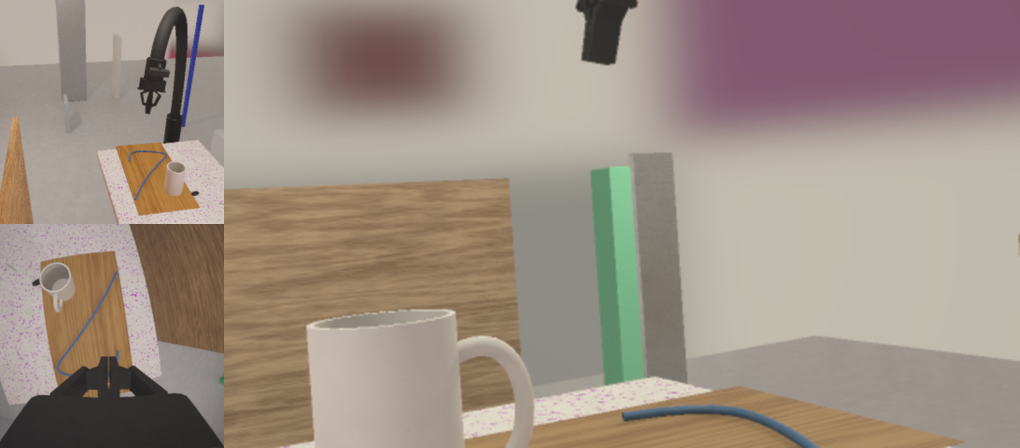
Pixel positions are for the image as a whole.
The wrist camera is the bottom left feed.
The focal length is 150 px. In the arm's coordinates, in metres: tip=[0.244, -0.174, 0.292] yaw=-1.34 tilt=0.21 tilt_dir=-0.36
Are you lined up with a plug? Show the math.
Plug: at (36, 282)
Where the gripper would land: (97, 343)
Error right in the picture ≈ -0.176 m
Error up in the picture ≈ 0.177 m
Picture right, in the arm's axes = (cos(yaw), sin(yaw)) = (cos(-1.34), sin(-1.34)) = (0.229, -0.973)
Picture up, in the arm's axes = (-sin(yaw), cos(yaw)) = (0.973, 0.229)
Move = error right × picture right + error up × picture up = -0.176 × (0.229, -0.973) + 0.177 × (0.973, 0.229) = (0.132, 0.212) m
New position = tip + move = (0.244, -0.174) + (0.132, 0.212) = (0.376, 0.038) m
Length of the move = √(0.132² + 0.212²) = 0.250 m
Lined up (within 0.02 m)? 0.250 ≥ 0.02, so no
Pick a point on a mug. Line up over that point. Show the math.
Mug: at (57, 281)
Where the gripper would land: (97, 343)
Error right in the picture ≈ -0.115 m
Error up in the picture ≈ 0.176 m
Picture right, in the arm's axes = (cos(yaw), sin(yaw)) = (cos(-1.34), sin(-1.34)) = (0.229, -0.973)
Picture up, in the arm's axes = (-sin(yaw), cos(yaw)) = (0.973, 0.229)
Move = error right × picture right + error up × picture up = -0.115 × (0.229, -0.973) + 0.176 × (0.973, 0.229) = (0.145, 0.152) m
New position = tip + move = (0.244, -0.174) + (0.145, 0.152) = (0.389, -0.022) m
Length of the move = √(0.145² + 0.152²) = 0.210 m
Lined up to begin with (within 0.02 m)? 0.210 ≥ 0.02, so no
